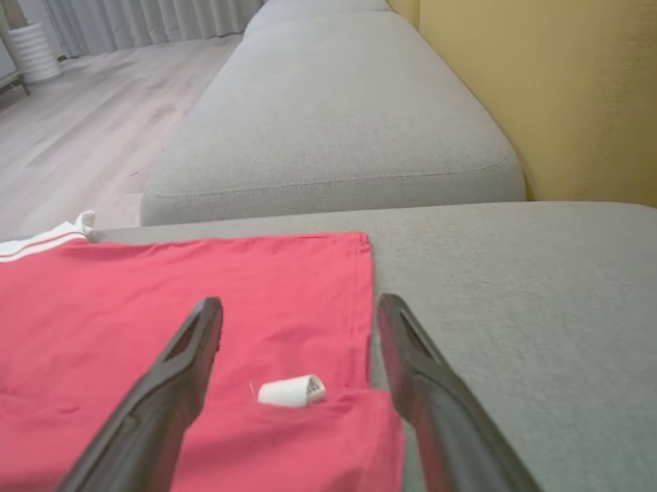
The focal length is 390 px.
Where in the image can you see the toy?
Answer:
no toy in view
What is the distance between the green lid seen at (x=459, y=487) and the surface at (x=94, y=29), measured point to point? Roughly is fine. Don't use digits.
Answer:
can't see any green lid
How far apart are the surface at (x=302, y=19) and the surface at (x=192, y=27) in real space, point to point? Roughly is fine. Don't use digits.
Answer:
two hundred forty-two centimetres
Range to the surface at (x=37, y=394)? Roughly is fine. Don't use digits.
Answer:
twenty-three centimetres
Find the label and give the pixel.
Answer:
(x=293, y=391)
